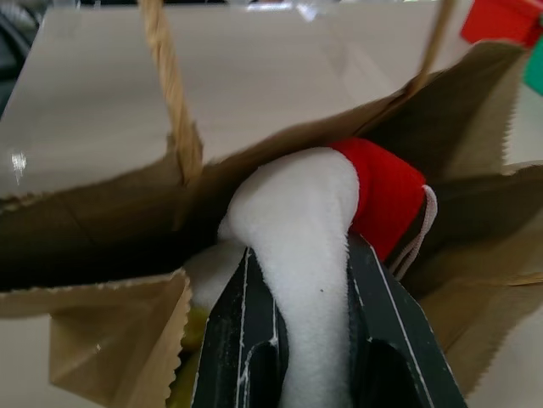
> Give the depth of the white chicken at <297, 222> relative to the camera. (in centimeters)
approx. 6.9 cm
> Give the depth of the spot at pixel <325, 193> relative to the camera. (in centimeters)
approx. 7.4 cm
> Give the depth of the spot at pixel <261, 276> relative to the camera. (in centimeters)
approx. 6.8 cm
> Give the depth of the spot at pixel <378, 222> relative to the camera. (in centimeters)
approx. 9.9 cm
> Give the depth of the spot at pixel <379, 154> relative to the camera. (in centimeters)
approx. 9.6 cm
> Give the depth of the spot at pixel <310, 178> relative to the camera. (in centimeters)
approx. 7.6 cm
